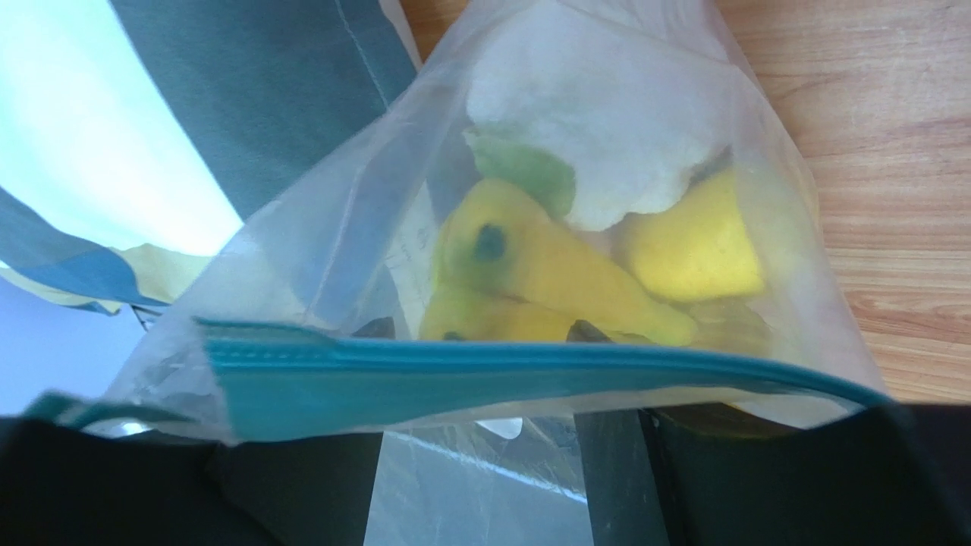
Q1. What depth does the camera see the yellow fruit at (x=691, y=245) at? Answer in a sentence.
A1. The distance from the camera to the yellow fruit at (x=691, y=245) comes out to 20.6 cm.

Q2. How far forward is the white-and-green cauliflower at (x=617, y=114), measured from the fingertips along where the gripper points? Answer in a sentence.
A2. The fingertips would come level with the white-and-green cauliflower at (x=617, y=114) after a forward move of 10.3 cm.

Q3. Give the lateral move that would center the gripper on the white-and-green cauliflower at (x=617, y=114). Answer in a sentence.
A3. The side offset from the fingertips to the white-and-green cauliflower at (x=617, y=114) works out to 5.9 cm to the right.

Q4. The yellow fruit at (x=691, y=245) sideways from the fingers: how far? Answer in a sentence.
A4. The sideways correction needed to align the end effector with the yellow fruit at (x=691, y=245) is 9.0 cm to the right.

